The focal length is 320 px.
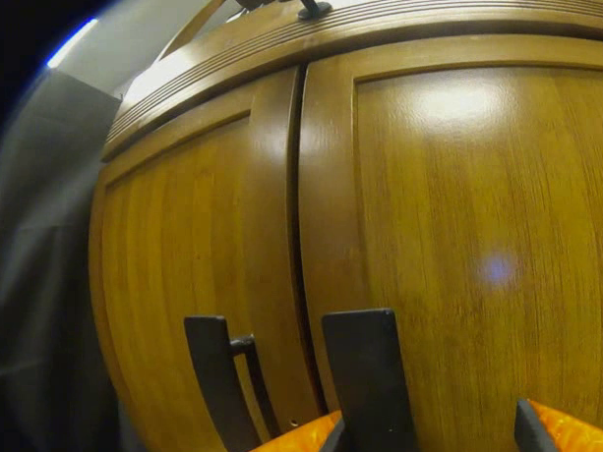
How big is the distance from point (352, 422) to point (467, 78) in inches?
7.89

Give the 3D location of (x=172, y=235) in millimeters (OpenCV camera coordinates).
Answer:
(-98, 3, 221)

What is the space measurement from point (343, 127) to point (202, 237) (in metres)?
0.115

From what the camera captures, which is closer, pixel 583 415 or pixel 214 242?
pixel 583 415

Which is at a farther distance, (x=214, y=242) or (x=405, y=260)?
(x=214, y=242)

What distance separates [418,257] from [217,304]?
12.6cm

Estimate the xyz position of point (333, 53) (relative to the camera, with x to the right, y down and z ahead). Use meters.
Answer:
(0.007, -0.131, 0.184)

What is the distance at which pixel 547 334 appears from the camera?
0.324 ft

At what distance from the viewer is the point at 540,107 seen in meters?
0.116

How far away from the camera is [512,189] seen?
0.118 metres

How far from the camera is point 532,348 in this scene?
101 millimetres

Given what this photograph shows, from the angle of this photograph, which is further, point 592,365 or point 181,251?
point 181,251

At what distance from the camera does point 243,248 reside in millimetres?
183

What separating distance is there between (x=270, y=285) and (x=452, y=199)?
0.347 ft

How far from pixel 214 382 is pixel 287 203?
10.9 centimetres

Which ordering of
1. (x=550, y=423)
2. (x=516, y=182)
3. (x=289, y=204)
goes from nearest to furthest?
(x=550, y=423) < (x=516, y=182) < (x=289, y=204)

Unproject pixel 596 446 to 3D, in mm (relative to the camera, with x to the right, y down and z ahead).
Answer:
(90, 85, 44)

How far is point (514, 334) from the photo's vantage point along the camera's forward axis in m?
0.107

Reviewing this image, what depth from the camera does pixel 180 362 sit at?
20.6 cm

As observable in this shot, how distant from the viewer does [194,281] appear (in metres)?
0.202

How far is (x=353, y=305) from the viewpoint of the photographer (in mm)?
146

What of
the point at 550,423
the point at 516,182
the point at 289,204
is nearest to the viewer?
the point at 550,423

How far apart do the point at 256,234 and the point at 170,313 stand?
0.104 m
